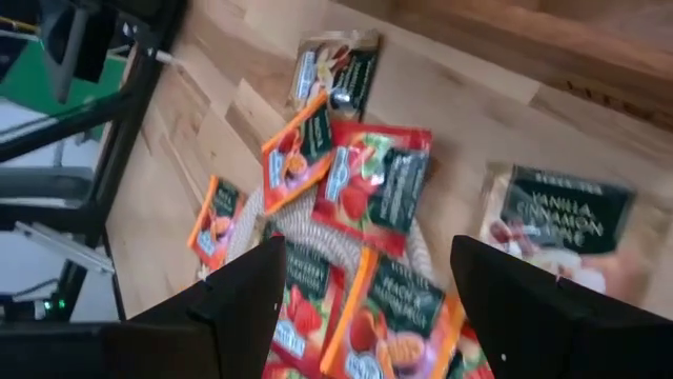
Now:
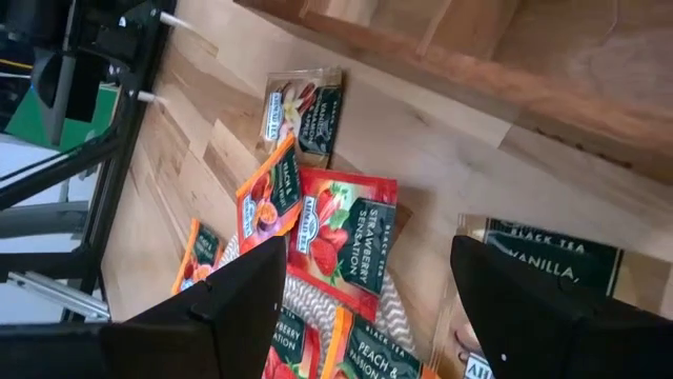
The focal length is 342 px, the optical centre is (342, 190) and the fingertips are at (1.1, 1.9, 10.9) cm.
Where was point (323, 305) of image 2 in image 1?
[348, 249]
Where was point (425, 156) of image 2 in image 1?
[456, 112]
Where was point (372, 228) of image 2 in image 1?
[404, 174]
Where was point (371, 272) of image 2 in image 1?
[401, 215]
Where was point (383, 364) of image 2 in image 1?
[407, 296]
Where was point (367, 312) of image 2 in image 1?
[394, 250]
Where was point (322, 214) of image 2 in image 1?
[354, 163]
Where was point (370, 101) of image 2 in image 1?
[405, 62]
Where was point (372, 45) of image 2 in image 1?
[418, 3]
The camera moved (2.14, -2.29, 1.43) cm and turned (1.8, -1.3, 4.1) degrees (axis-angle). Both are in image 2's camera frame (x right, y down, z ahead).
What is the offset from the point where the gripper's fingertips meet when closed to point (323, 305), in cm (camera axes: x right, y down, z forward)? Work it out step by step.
Match in image 1: (348, 249)
Lens distortion: small
Without the rotation = (348, 249) rotated by (-1.8, 1.3, -4.1) degrees = (360, 259)
Shift in y = 259 - 305 = -46 px
Pixels from centre = 259 - 190 = 69 px
Depth = (focal length * move down - pixels from centre * move ahead) / shift = (342 * (-2.29) - 69 * 1.43) / (-46) = (-783.18 - 98.67) / (-46) = -881.85 / (-46) = 19.2 cm
Right of the camera = (x - centre x) * depth / focal length = (323 - 342) * 19.2 / 342 = -1.1 cm
Down from the camera = (y - centre y) * depth / focal length = (305 - 190) * 19.2 / 342 = 6.5 cm
Offset = (right, down, depth) - fingertips = (-1.1, 6.5, 19.2) - (1.1, 1.9, 10.9) = (-2.2, 4.6, 8.3) cm
Between the fingers? no
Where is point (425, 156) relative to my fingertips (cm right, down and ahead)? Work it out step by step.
Match in image 1: (456, 112)
Lens distortion: small
Without the rotation = (456, 112) rotated by (-1.8, 1.3, -4.1) degrees = (458, 114)
Shift in y = 114 - 156 = -42 px
Pixels from centre = 114 - 190 = -76 px
Depth = (focal length * move down - pixels from centre * move ahead) / shift = (342 * (-2.29) - (-76) * 1.43) / (-42) = (-783.18 - (-108.68)) / (-42) = -674.5 / (-42) = 16.1 cm
Right of the camera = (x - centre x) * depth / focal length = (425 - 342) * 16.1 / 342 = 3.9 cm
Down from the camera = (y - centre y) * depth / focal length = (156 - 190) * 16.1 / 342 = -1.6 cm
Offset = (right, down, depth) - fingertips = (3.9, -1.6, 16.1) - (1.1, 1.9, 10.9) = (2.8, -3.5, 5.2) cm
Between the fingers? no
